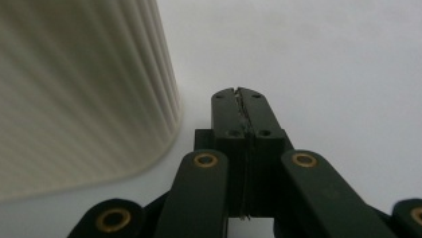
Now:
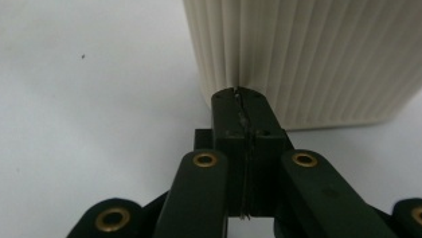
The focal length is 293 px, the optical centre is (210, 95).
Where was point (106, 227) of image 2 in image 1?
on the gripper
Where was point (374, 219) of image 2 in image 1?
on the gripper
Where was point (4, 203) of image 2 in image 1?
out of view
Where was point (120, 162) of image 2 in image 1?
out of view
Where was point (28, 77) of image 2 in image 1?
out of view
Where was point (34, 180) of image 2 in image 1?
out of view
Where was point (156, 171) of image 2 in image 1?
out of view
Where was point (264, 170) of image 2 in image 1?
on the gripper
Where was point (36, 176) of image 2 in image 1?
out of view
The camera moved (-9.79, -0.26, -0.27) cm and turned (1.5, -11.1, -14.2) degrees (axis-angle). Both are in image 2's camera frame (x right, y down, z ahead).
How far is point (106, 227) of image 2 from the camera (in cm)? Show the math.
Match in image 1: it moves with the camera, so can't triangulate
Estimated depth ≈ 5.5 cm
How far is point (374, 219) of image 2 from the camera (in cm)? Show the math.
Match in image 1: it moves with the camera, so can't triangulate
Estimated depth ≈ 5.3 cm
